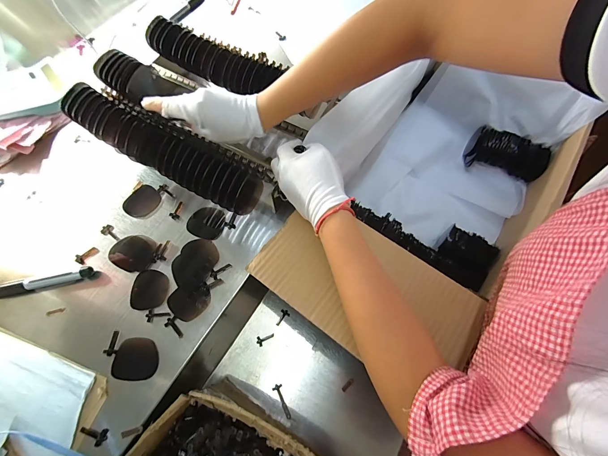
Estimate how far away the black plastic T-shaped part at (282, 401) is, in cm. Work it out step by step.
Endpoints: (277, 383), (288, 419)
Real size ~ 5.9 cm
Size in the image = sqrt((288 - 277)**2 + (419 - 383)**2) = 38 px
Focal length ~ 300 px
Depth = focal length * real size / size in the image = 300 * 5.9 / 38 = 46.6 cm
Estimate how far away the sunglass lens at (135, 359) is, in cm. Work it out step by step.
Endpoints: (112, 360), (159, 360)
Real size ~ 5.7 cm
Size in the image = 159 - 112 = 47 px
Depth = focal length * real size / size in the image = 300 * 5.7 / 47 = 36.4 cm
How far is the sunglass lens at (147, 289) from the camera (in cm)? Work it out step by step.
Endpoints: (149, 269), (149, 310)
Real size ~ 5.5 cm
Size in the image = 310 - 269 = 41 px
Depth = focal length * real size / size in the image = 300 * 5.5 / 41 = 40.2 cm
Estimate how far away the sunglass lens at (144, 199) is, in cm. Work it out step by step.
Endpoints: (154, 187), (129, 216)
Real size ~ 5.8 cm
Size in the image = sqrt((154 - 129)**2 + (216 - 187)**2) = 38 px
Depth = focal length * real size / size in the image = 300 * 5.8 / 38 = 45.8 cm
